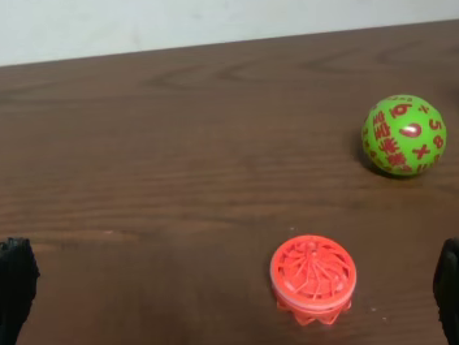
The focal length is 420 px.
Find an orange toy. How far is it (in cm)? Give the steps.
Position in the image: (312, 266)
Opposite edges: (272, 279), (355, 279)
Size in the image = 355 - 272 = 83 px
Real size: about 5.0 cm
Distance from the camera = focal length * real size / size in the image = 420 * 5.0 / 83 = 25.3 cm
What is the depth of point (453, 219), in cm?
31.6
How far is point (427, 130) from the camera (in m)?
0.316
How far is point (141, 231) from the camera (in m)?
0.324
